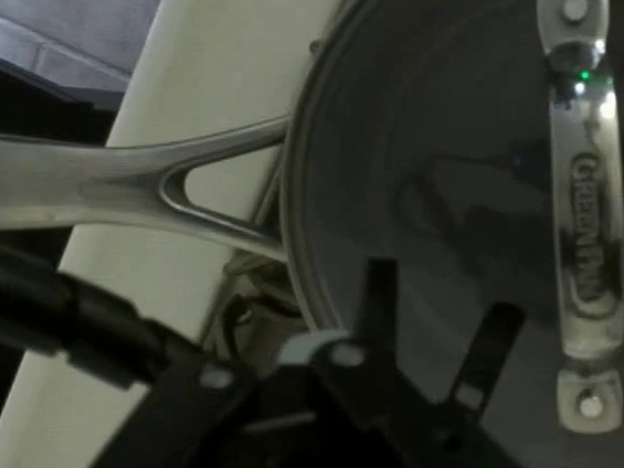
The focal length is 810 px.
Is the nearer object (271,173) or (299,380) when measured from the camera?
(299,380)

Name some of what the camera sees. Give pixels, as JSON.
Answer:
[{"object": "black cable", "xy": [8, 304]}, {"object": "lid", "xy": [451, 131]}]

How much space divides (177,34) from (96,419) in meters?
0.185

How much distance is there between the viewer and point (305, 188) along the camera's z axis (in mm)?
245

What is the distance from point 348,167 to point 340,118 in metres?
0.015

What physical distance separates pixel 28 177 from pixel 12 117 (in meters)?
0.390

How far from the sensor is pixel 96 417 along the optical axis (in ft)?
1.314

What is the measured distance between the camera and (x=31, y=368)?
0.400m

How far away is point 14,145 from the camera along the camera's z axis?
23.7cm

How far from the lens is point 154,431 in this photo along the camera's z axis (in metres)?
0.107

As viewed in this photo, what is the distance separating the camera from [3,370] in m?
0.604

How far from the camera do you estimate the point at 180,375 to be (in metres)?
0.116

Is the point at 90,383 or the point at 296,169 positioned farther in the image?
the point at 90,383

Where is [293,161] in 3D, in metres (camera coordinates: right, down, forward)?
(-0.005, -0.022, 0.244)

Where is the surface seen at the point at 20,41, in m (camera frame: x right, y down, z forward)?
(-0.470, -0.315, 1.378)

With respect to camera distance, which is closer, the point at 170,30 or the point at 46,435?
the point at 170,30

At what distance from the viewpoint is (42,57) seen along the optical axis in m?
1.371
